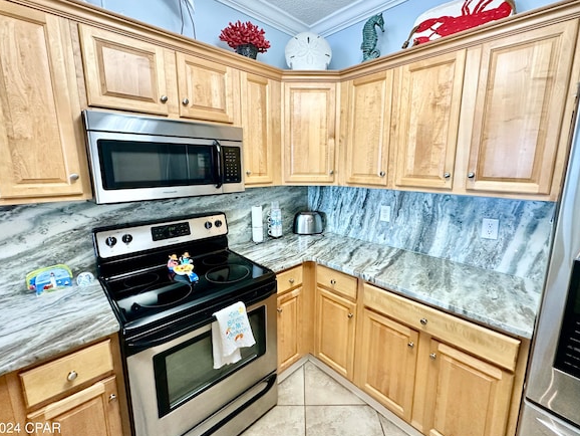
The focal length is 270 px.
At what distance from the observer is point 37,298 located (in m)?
1.31

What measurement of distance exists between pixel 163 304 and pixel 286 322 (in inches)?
35.5

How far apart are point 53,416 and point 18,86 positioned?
4.08 feet

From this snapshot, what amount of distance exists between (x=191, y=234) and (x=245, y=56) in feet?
3.92

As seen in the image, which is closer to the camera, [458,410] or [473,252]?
[458,410]

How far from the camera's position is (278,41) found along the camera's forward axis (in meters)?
2.15

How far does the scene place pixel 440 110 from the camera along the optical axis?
1.41m

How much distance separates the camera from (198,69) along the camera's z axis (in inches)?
58.1

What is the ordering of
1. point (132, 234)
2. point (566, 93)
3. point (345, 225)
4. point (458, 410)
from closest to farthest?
point (566, 93) → point (458, 410) → point (132, 234) → point (345, 225)

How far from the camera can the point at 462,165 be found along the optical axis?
1364 millimetres

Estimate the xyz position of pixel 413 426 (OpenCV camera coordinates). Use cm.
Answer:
(71, 118, 153)

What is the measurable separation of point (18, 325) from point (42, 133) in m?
0.77

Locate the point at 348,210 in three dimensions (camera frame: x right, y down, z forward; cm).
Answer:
(52, -7, 229)

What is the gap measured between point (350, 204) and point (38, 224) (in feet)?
6.51

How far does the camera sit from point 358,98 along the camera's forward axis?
1763 mm

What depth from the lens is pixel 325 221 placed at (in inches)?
97.8

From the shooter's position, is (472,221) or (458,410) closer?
(458,410)

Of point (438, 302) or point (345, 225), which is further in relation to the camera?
point (345, 225)

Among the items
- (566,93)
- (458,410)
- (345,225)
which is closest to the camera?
(566,93)

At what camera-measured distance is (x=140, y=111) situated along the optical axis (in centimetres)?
132

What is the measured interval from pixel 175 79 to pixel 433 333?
1.85 m

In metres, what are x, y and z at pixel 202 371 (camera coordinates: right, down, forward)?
(-0.43, 0.76, 1.38)

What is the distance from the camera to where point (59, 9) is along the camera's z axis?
109 cm
